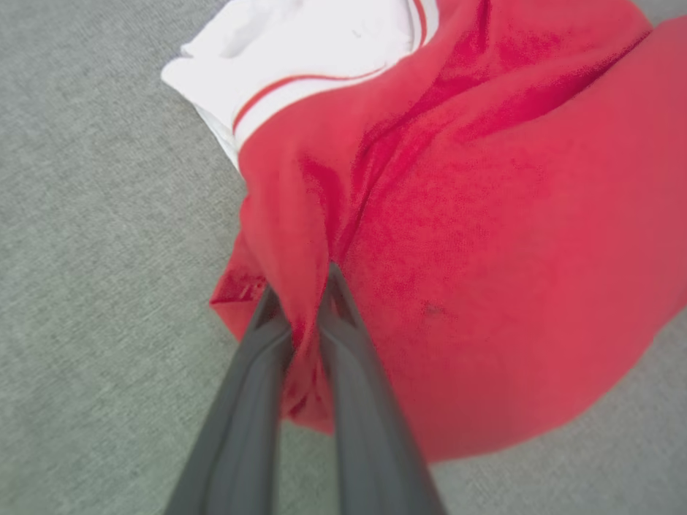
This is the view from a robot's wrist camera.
Question: Is point (x=620, y=80) more than 3.5 in from where the picture was taken? Reply YES or NO.
Answer: YES

Question: Say the depth of point (x=479, y=131). I need it in inches. Use a full sentence.
Answer: The estimated depth of point (x=479, y=131) from the camera is 5.4 in.

Question: What is the distance between point (x=152, y=74) and point (x=103, y=196), measured point to point, in inches? Use a full sentence.
Answer: The distance from point (x=152, y=74) to point (x=103, y=196) is 2.2 in.

Question: What's the as-the-crow-flies distance from point (x=263, y=71) to point (x=21, y=277), in inches? Use a full sentence.
Answer: Point (x=263, y=71) and point (x=21, y=277) sit about 4.5 in from each other.

Question: What's the straight distance from point (x=479, y=131) over to point (x=620, y=80), in inches? Use a full sentence.
Answer: The distance from point (x=479, y=131) to point (x=620, y=80) is 2.6 in.

Question: what depth is point (x=103, y=196) at
I need it in inches. Use a full sentence.
Answer: The distance between the lens and point (x=103, y=196) is 5.0 in.

